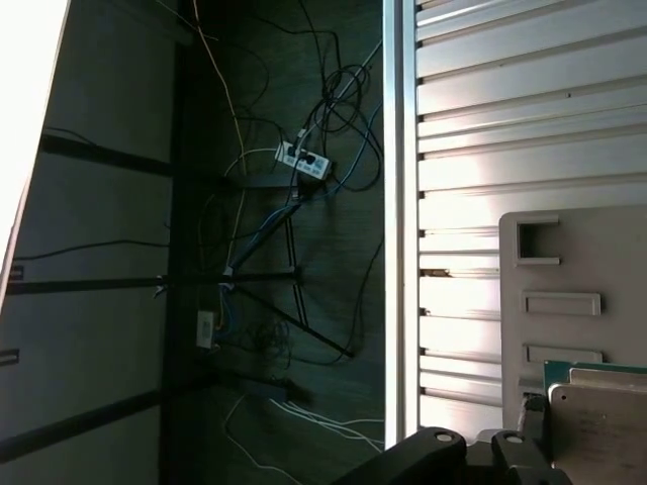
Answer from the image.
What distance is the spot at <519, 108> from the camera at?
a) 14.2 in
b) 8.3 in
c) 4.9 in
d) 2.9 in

a)

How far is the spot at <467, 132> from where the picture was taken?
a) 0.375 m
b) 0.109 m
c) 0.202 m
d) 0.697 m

a)

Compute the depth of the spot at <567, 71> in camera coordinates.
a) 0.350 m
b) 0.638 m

a)

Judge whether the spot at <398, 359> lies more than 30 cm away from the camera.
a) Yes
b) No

a)

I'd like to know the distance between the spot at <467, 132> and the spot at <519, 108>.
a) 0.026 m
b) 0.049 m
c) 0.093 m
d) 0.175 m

b)

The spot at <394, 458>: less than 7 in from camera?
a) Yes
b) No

a)

